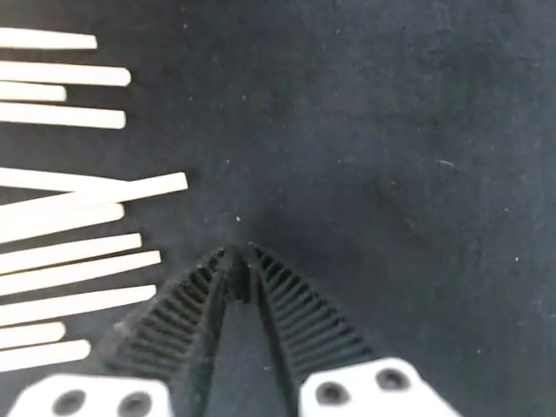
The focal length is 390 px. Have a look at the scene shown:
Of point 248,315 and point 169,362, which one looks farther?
point 248,315

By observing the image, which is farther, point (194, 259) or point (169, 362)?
point (194, 259)

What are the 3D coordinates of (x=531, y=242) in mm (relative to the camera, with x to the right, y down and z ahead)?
(102, 16, 156)

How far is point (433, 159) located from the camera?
0.492 ft

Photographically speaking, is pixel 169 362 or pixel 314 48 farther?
pixel 314 48

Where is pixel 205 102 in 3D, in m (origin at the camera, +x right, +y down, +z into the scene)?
(-0.024, -0.035, 0.138)

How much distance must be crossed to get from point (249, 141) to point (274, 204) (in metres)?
0.024

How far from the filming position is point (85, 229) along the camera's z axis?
0.133 metres

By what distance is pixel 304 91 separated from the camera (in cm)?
14.3

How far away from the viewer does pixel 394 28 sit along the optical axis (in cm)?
14.7

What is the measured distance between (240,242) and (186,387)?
64mm

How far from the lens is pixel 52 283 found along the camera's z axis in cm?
13.0

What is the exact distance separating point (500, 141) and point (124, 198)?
142 mm

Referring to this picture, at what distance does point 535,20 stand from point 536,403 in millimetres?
153

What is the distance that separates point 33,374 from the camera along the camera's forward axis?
5.11 inches

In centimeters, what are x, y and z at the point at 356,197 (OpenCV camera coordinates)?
(3.1, -0.2, 14.6)

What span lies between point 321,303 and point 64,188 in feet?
0.301

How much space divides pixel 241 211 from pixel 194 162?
0.94 inches

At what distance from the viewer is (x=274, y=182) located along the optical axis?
0.465ft

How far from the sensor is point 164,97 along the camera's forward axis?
0.447 ft

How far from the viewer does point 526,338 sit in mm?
156
